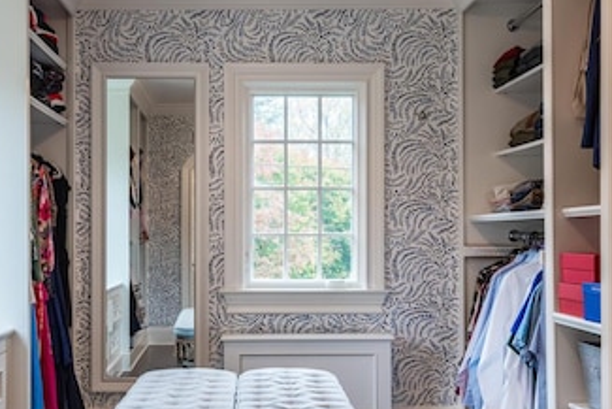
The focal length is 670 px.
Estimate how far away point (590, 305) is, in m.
2.416
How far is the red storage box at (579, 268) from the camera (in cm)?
253.8
